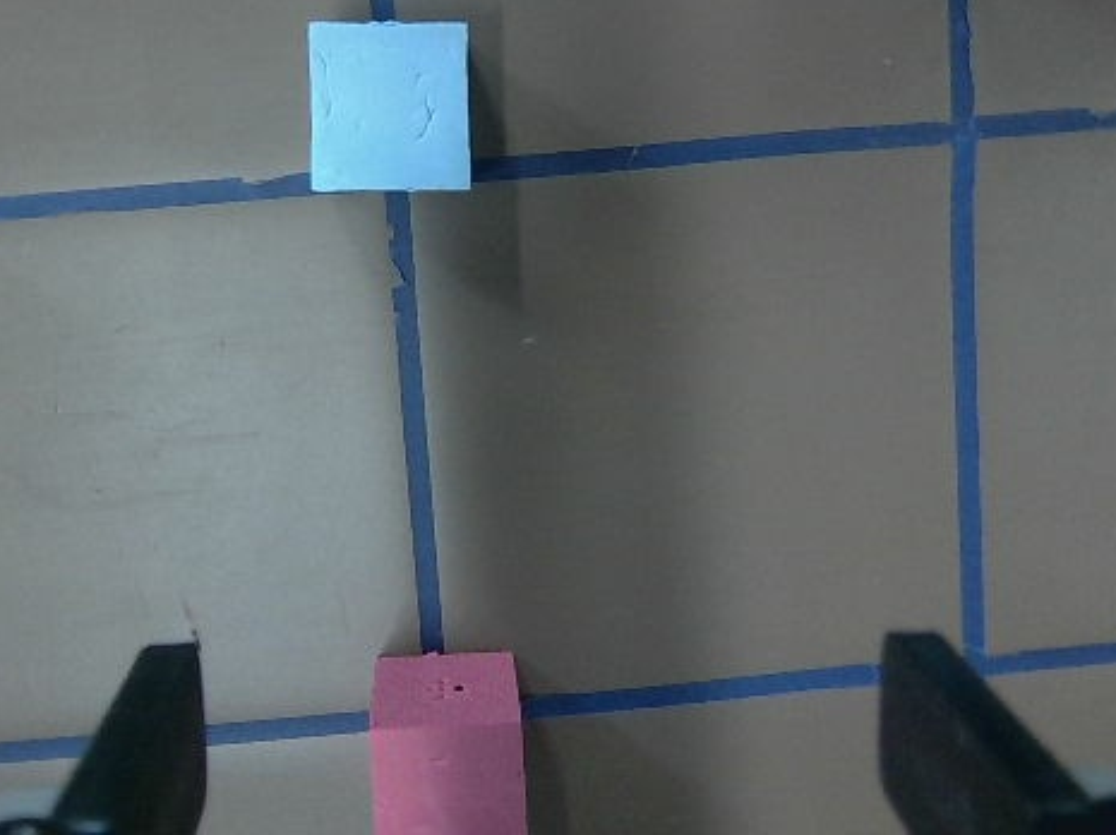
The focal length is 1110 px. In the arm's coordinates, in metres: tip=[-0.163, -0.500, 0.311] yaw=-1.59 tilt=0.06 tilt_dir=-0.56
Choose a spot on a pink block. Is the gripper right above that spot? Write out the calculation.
Pink block: pixel (450, 776)
Spot straight below the gripper: (462, 350)
Gap right in the image ≈ -0.010 m
Gap up in the image ≈ -0.160 m
Image right, in the arm's axes = (cos(yaw), sin(yaw)) = (cos(-1.59), sin(-1.59)) = (-0.019, -1.000)
Image up, in the arm's axes = (-sin(yaw), cos(yaw)) = (1.000, -0.019)
Move = gap right × image right + gap up × image up = -0.010 × (-0.019, -1.000) + (-0.160) × (1.000, -0.019) = (-0.160, 0.013) m
Goal = tip + move = (-0.163, -0.500) + (-0.160, 0.013) = (-0.323, -0.487) m
Distance to move = √((-0.160)² + 0.013²) = 0.161 m
Lined up (within 0.02 m)? 0.161 ≥ 0.02, so no
